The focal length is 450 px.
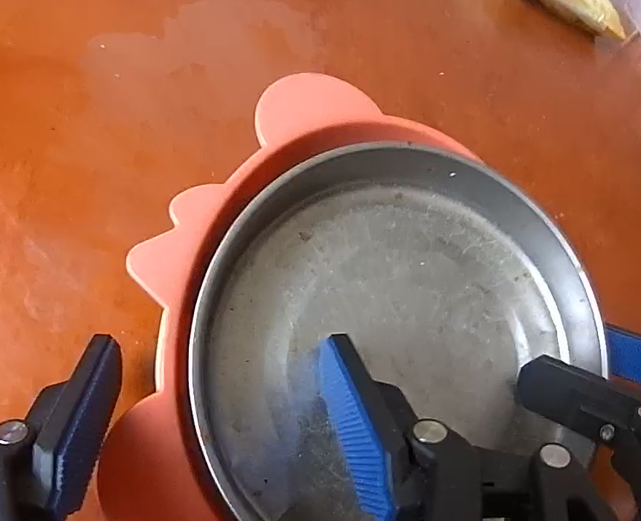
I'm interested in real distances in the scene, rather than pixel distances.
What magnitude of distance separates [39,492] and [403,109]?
0.694 ft

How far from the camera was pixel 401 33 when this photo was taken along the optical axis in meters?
0.238

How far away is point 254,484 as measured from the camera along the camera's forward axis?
0.112 meters

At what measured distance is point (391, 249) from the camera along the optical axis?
0.485 feet

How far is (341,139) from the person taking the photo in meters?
0.146

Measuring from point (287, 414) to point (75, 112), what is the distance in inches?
5.23

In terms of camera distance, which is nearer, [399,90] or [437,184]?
[437,184]

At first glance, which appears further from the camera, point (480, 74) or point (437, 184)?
point (480, 74)

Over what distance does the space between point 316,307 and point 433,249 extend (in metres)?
0.048

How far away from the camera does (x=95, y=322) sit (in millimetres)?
126

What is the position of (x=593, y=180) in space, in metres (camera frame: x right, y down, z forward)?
(0.196, -0.050, 0.271)

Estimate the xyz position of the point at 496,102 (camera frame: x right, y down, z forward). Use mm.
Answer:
(113, -93, 250)

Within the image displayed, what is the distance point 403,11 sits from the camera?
25.0 cm

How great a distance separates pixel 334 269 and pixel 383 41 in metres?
0.157

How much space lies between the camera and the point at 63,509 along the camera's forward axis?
0.206ft

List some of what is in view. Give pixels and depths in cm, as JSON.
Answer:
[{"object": "orange silicone plate", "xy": [300, 113], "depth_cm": 14.4}, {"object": "steel plate", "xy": [396, 319], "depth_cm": 14.2}]

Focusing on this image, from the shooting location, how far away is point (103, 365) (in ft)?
0.319
